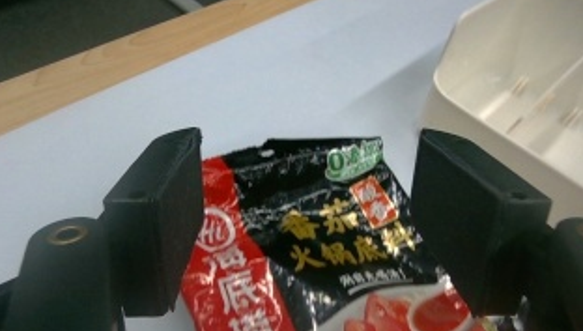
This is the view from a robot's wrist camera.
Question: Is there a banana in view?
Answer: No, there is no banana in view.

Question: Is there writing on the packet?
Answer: Yes, there is.

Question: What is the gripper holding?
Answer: It doesn't appear to be holding anything; its jaws are open around a packet.

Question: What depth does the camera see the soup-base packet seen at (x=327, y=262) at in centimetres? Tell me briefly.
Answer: Around 21.0 cm.

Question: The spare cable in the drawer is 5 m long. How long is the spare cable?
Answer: 5 m

